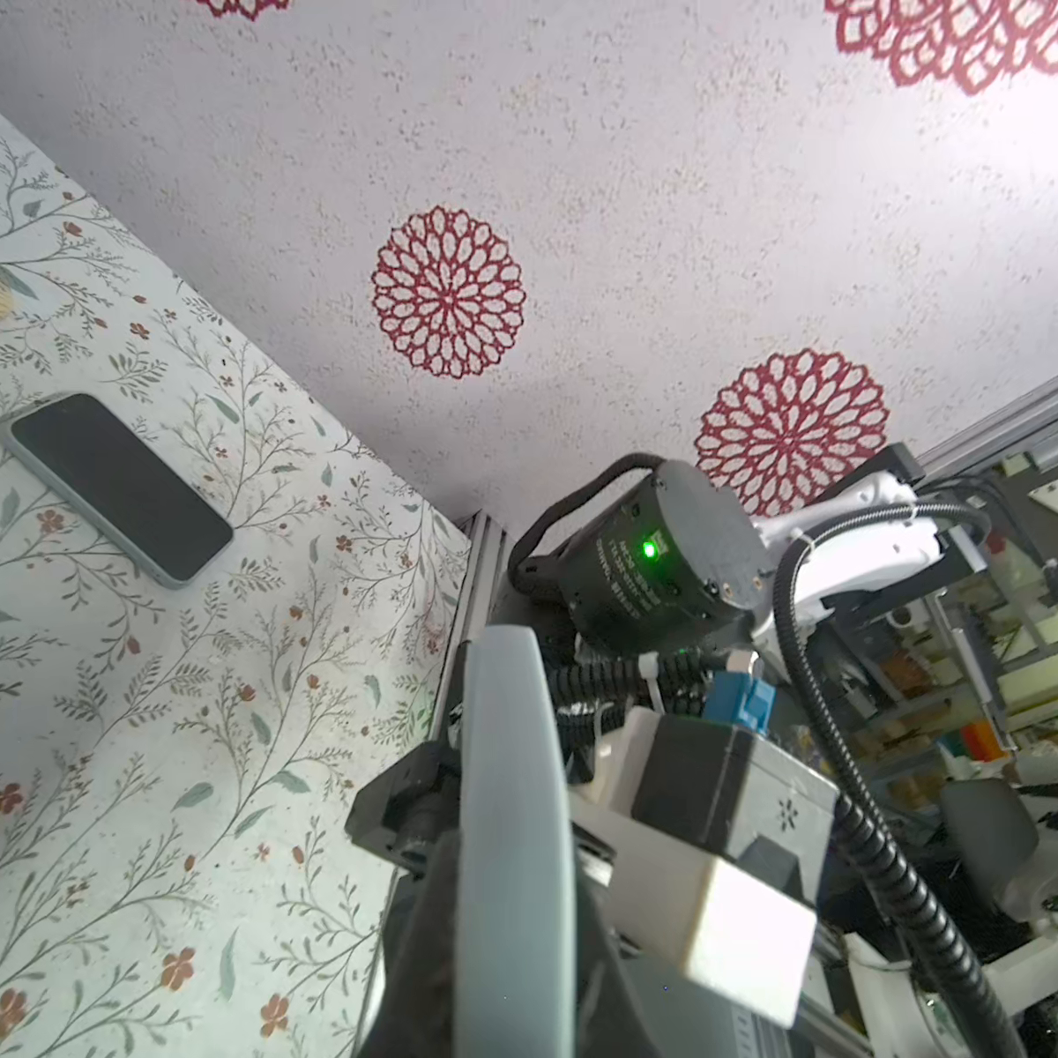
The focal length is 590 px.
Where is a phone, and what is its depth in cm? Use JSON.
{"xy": [69, 438], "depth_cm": 41.2}
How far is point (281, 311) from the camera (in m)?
0.674
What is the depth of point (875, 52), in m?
0.494
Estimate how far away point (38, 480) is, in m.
0.392
